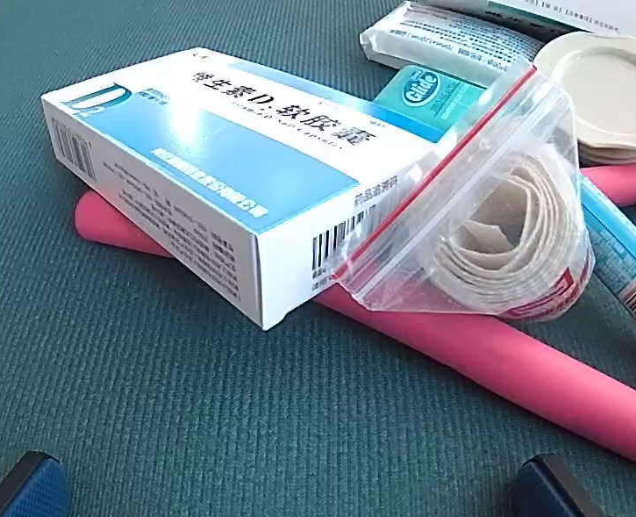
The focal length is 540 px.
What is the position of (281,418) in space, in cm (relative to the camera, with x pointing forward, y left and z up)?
(12.0, 0.8, -3.7)

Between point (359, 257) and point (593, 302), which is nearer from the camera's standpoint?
point (359, 257)

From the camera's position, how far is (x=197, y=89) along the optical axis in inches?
6.05

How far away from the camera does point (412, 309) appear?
0.125 m

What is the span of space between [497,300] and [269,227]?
0.053 meters

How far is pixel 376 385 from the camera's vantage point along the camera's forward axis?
126 mm

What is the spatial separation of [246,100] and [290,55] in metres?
0.092

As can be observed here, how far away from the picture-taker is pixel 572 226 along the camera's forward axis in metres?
0.112

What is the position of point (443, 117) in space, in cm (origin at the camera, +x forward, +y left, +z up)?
(17.6, -4.3, 4.8)

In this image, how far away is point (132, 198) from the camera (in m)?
0.133

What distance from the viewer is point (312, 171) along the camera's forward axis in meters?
0.119

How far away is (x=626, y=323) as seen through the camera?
0.462 feet

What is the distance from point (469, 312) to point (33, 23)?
287mm

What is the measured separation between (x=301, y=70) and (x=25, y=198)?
0.401 ft

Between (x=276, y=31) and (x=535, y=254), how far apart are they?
0.598 ft

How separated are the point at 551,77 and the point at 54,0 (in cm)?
28.5

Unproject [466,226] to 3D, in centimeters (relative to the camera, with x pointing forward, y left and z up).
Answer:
(11.7, -3.3, 0.7)

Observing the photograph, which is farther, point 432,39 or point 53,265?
point 432,39

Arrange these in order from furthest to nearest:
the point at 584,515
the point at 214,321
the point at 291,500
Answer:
the point at 214,321, the point at 291,500, the point at 584,515

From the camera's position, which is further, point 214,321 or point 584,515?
point 214,321

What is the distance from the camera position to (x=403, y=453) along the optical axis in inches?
4.55

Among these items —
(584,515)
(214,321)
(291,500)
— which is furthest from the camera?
(214,321)

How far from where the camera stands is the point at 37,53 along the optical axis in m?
0.236
